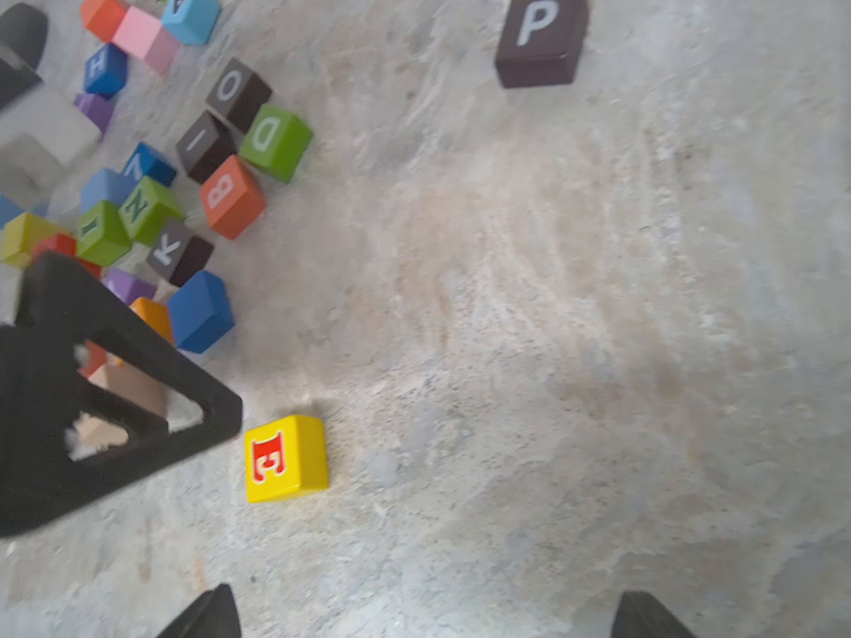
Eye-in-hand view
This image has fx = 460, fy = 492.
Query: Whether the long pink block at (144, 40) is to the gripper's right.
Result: no
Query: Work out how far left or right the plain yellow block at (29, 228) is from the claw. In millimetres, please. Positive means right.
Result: -284
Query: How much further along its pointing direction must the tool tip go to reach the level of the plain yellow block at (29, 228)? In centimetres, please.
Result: 26.6
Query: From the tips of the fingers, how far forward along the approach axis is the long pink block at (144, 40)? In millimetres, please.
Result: 327
